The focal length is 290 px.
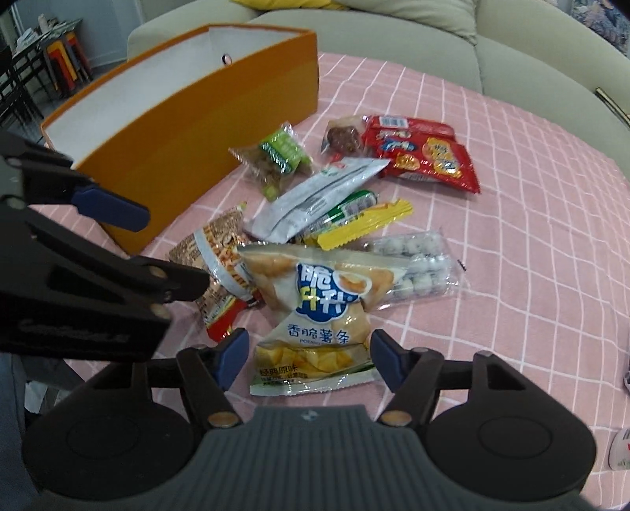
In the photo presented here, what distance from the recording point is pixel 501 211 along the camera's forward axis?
0.874 ft

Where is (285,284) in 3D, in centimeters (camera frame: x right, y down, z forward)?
(-1.5, 1.1, 16.8)

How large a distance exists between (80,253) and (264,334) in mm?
161

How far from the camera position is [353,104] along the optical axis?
360 mm

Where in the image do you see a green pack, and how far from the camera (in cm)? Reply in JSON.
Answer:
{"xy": [282, 157], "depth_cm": 25.9}

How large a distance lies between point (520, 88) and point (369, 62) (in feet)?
1.202

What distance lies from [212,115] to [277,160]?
0.075m

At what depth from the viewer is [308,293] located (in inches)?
6.19

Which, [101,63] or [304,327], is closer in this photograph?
[304,327]

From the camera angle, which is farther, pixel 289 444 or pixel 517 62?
pixel 517 62

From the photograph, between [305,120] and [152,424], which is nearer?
[152,424]

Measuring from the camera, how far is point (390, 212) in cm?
18.3

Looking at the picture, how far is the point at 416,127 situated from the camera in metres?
0.318

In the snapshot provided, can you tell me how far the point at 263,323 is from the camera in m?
0.219

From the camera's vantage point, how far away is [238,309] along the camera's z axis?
0.704ft

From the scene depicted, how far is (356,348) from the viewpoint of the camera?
0.168 metres

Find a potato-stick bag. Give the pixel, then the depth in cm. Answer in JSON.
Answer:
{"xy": [323, 302], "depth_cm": 15.6}

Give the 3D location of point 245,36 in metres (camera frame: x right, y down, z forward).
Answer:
(-0.088, -0.311, 0.301)

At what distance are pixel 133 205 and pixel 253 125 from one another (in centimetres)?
18.2

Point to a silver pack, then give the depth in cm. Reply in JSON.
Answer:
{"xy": [315, 200], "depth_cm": 23.6}
